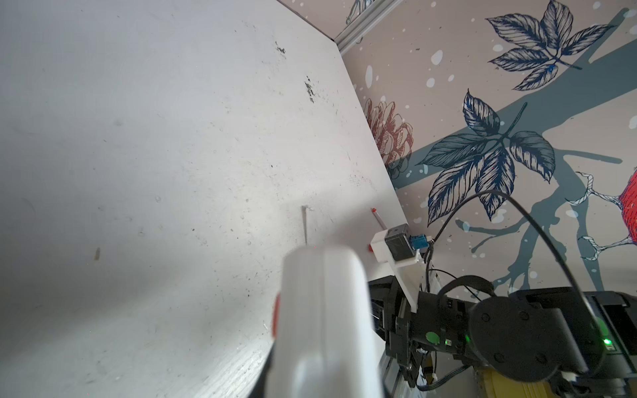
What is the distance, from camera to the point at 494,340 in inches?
7.42

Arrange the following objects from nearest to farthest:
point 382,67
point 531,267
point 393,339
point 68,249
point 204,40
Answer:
point 68,249 < point 393,339 < point 204,40 < point 531,267 < point 382,67

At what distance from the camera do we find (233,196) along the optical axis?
0.856 ft

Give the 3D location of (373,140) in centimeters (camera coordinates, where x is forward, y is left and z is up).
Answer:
(69.9, -17.5, 15.6)

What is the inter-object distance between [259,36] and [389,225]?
0.48 meters

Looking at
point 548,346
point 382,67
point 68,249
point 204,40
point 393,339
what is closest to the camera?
point 68,249

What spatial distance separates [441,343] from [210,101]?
0.39 m

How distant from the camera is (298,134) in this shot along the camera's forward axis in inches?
15.88

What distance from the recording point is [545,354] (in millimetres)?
173

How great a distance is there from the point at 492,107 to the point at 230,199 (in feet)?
2.21

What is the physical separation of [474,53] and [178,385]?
2.668ft

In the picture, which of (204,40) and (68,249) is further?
(204,40)

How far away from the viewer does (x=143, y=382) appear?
0.518 feet

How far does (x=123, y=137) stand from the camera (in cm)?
19.8

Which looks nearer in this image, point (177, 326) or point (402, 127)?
point (177, 326)

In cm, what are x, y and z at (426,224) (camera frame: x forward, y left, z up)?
(72.5, -35.5, -9.1)

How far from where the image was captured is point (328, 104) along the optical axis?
0.54 metres

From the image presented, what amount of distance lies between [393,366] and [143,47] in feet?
1.79

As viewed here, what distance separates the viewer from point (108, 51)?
21.1 cm

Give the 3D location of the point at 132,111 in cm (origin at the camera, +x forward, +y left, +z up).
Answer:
(20.9, 17.3, 7.2)

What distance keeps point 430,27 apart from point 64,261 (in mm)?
837

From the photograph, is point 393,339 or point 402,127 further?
point 402,127

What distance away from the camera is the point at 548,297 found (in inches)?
9.08
